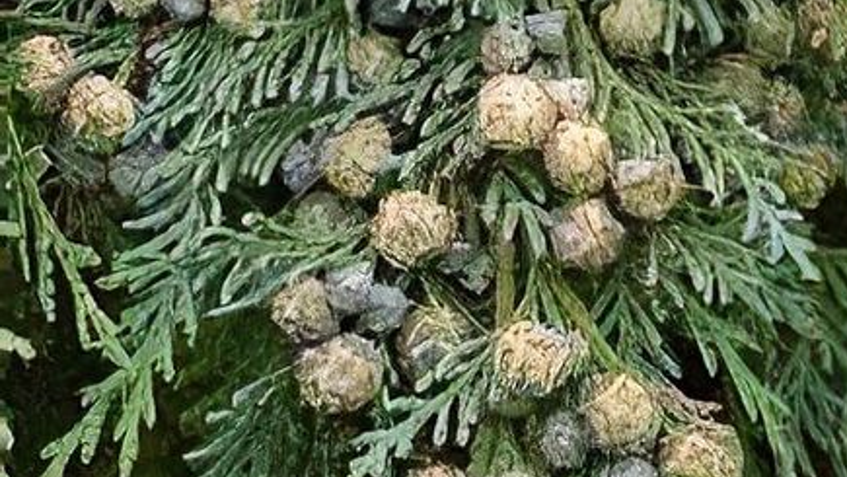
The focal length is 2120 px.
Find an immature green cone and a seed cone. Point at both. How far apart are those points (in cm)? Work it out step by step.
Immature green cone: at (534, 357), depth: about 27.8 cm
Seed cone: at (701, 460), depth: about 28.4 cm
Offset in the image plane: about 2.7 cm
Depth offset = 28.4 - 27.8 = 0.6 cm
Straight-line distance = sqrt(offset in the image plane^2 + depth offset^2) = sqrt(2.7^2 + 0.6^2) = 2.8 cm
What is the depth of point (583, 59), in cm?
29.7
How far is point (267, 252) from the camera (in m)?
0.295
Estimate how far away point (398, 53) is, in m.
0.303
